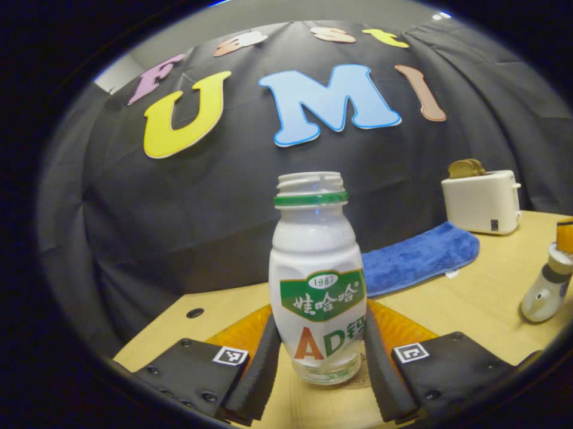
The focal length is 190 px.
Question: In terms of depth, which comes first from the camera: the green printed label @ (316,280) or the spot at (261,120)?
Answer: the green printed label @ (316,280)

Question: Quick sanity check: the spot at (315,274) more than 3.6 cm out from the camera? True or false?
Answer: true

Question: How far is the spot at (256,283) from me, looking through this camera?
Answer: 48.2 cm

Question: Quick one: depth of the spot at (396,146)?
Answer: 39.7 cm

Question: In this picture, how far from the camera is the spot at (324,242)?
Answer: 8.3 cm

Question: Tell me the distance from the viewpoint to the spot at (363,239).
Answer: 43.9 cm

